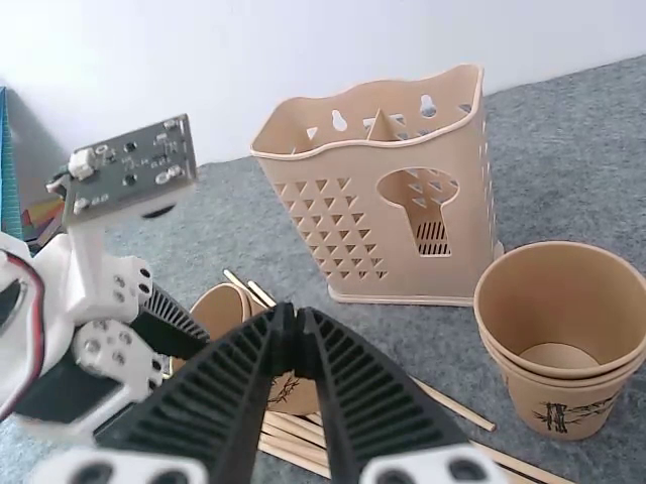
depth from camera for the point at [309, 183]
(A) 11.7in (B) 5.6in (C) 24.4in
(A)
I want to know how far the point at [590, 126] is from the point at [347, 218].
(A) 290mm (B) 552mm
(A)
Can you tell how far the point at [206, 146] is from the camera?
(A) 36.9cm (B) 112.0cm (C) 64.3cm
(C)
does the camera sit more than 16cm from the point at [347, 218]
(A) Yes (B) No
(A)
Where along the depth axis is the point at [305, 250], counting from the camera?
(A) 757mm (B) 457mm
(B)
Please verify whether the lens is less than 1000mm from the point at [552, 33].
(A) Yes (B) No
(A)
